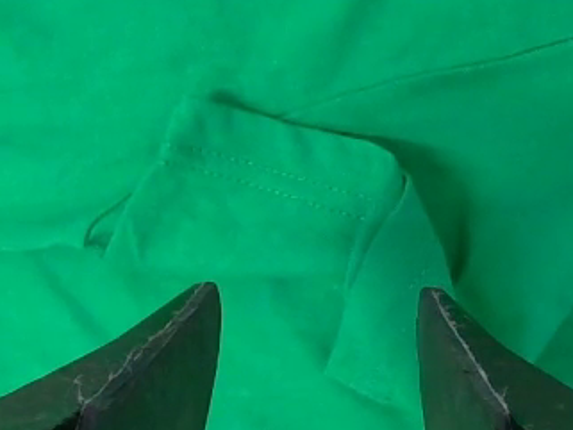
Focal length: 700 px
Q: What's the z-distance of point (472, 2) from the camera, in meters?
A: 0.187 m
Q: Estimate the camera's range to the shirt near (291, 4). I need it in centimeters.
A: 20.5 cm
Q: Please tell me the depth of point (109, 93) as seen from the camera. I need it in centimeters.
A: 23.3 cm
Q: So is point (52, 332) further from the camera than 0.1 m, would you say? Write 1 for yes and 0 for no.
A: 1
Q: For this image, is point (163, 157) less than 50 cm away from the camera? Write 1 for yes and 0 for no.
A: 1
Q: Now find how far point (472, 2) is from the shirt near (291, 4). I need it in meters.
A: 0.052 m
